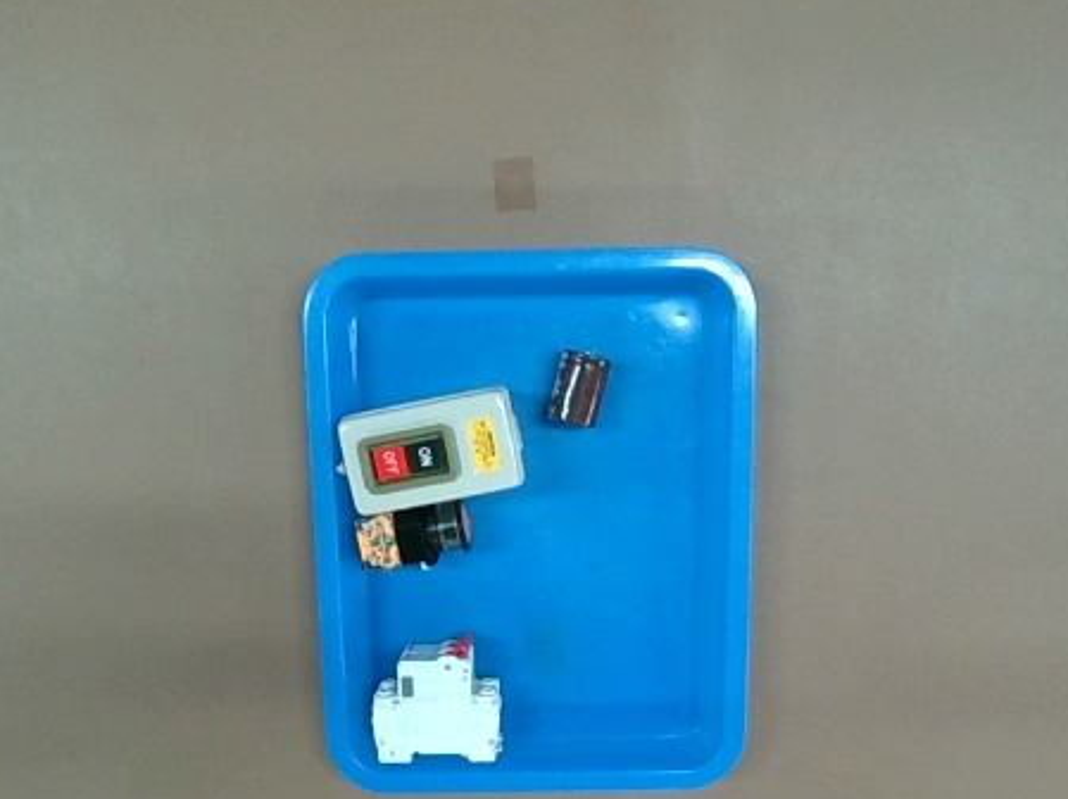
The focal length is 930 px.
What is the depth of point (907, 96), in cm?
53.3
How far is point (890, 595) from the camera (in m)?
0.59
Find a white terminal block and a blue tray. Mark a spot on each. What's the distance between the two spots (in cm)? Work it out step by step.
White terminal block: pixel (443, 712), depth ~ 56.6 cm
Blue tray: pixel (600, 593), depth ~ 58.7 cm
Difference across the image ~ 12.1 cm
Depth difference = 58.7 - 56.6 = 2.1 cm
Straight-line distance = sqrt(difference across the image**2 + depth difference**2) = sqrt(12.1**2 + 2.1**2) = 12.3 cm
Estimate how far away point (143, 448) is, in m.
0.57
